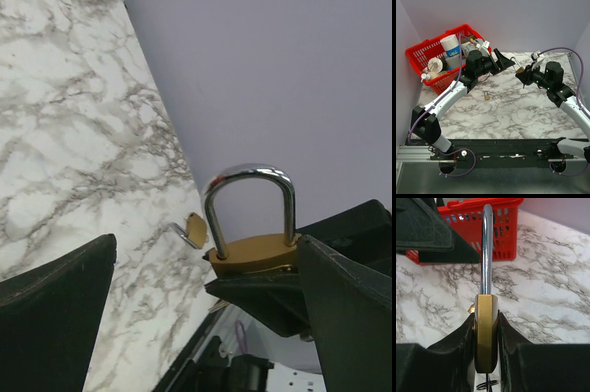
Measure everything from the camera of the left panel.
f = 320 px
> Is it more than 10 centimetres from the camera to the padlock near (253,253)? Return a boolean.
True
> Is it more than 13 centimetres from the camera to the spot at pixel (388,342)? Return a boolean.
False
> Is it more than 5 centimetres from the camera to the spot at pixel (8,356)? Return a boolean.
True
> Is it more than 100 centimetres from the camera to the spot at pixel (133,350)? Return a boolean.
False
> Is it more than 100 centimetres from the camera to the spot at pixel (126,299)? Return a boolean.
False
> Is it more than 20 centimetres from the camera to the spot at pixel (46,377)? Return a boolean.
False
